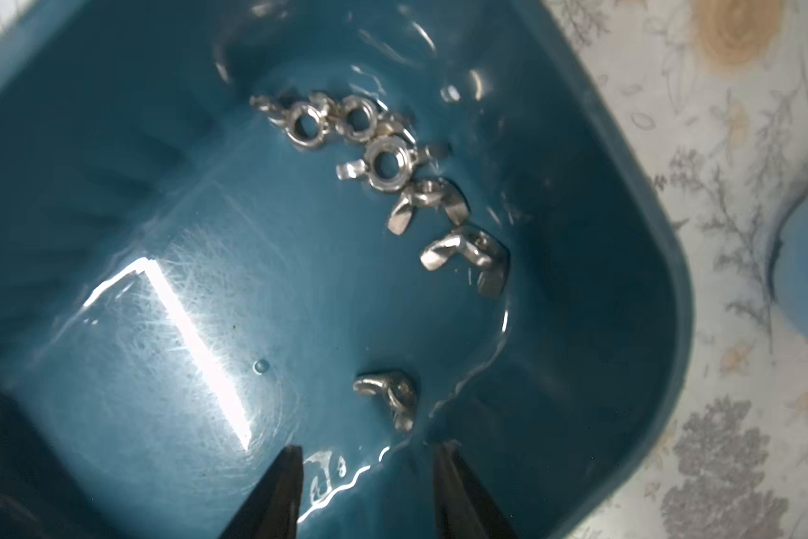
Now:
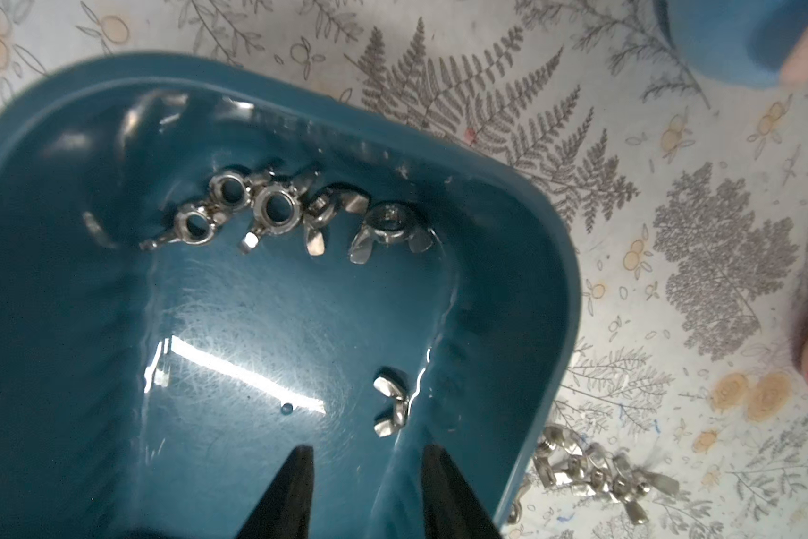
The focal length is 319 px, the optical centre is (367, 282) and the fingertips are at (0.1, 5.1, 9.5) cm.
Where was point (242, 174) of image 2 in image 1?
[375, 109]
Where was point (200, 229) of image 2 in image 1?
[305, 133]
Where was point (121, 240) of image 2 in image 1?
[239, 83]
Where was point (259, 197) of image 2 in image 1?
[377, 141]
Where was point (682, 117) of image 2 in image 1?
[747, 346]
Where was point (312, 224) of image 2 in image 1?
[413, 198]
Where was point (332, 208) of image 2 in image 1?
[439, 197]
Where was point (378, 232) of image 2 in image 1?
[470, 247]
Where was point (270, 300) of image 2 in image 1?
[319, 245]
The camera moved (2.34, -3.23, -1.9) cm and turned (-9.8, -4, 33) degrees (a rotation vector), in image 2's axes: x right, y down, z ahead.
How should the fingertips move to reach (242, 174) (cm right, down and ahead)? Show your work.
Match in image 1: (375, 109)
Lens distortion: small
Corrected for the turn = (375, 109) rotated by (9.8, 4, -33) degrees = (276, 56)
Parallax in y = 56 − 174 = -118 px
Pixels from centre = 56 − 282 = -226 px
Depth = (focal length × move down − pixels from centre × move ahead) ÷ parallax = (319 × (-3.23) − (-226) × (-1.9)) ÷ (-118) = (-1030.37 − 429.4) ÷ (-118) = -1459.77 ÷ (-118) = 12.4 cm
Right of the camera ≈ -4.9 cm
Down from the camera ≈ -3.9 cm
Offset = (right, down, depth) − fingertips = (-4.9, -3.9, 12.4) − (0.1, 5.1, 9.5) = (-5.0, -9.0, 2.9) cm
If I closed now, would that point be between the fingertips? no
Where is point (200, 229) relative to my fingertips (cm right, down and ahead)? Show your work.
Match in image 1: (305, 133)
Lens distortion: small
Corrected for the turn = (305, 133) rotated by (9.8, 4, -33) degrees = (231, 125)
Parallax in y = 125 − 229 = -104 px
Pixels from centre = 125 − 282 = -157 px
Depth = (focal length × move down − pixels from centre × move ahead) ÷ parallax = (319 × (-3.23) − (-157) × (-1.9)) ÷ (-104) = (-1030.37 − 298.3) ÷ (-104) = -1328.67 ÷ (-104) = 12.8 cm
Right of the camera = (x − centre x) × depth ÷ focal length = (200 − 367) × 12.8 ÷ 319 = -6.7 cm
Down from the camera = (y − centre y) × depth ÷ focal length = (229 − 282) × 12.8 ÷ 319 = -2.1 cm
Offset = (right, down, depth) − fingertips = (-6.7, -2.1, 12.8) − (0.1, 5.1, 9.5) = (-6.8, -7.2, 3.3) cm
If I closed now, would that point be between the fingertips? no
